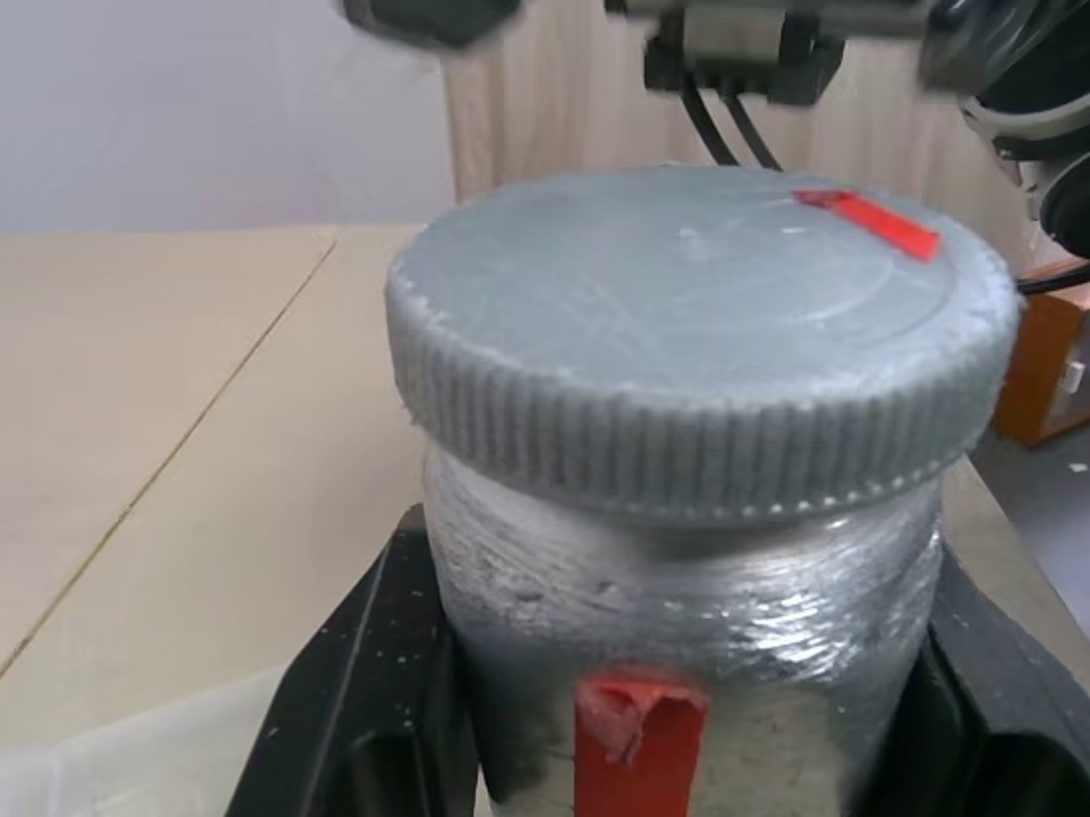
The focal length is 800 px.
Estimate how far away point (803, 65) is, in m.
0.127
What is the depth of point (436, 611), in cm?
7.0
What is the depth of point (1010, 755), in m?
0.061
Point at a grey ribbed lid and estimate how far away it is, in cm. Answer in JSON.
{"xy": [571, 306], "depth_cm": 5.8}
